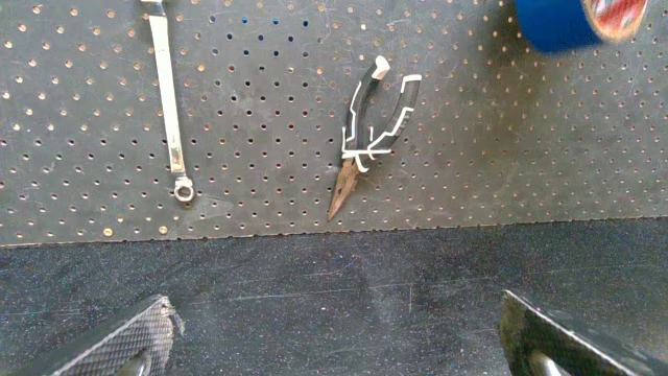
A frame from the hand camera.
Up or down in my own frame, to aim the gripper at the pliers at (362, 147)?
down
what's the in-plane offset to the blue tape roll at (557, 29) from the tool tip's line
17.1cm right, then 6.8cm up
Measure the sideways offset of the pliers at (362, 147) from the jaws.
1.9cm right
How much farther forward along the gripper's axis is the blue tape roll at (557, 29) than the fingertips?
24.0cm
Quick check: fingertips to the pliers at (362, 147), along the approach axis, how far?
24.9cm
